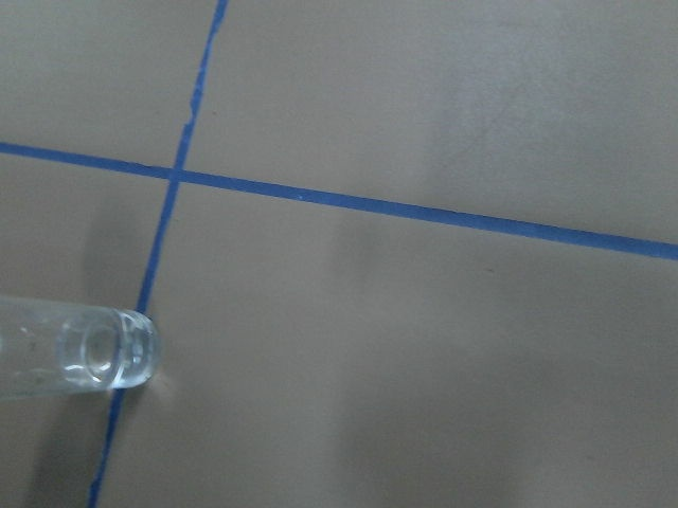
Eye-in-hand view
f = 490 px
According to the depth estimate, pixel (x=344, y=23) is 399 mm from the camera.
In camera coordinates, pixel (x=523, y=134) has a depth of 350 mm.
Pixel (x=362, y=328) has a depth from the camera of 355 mm.
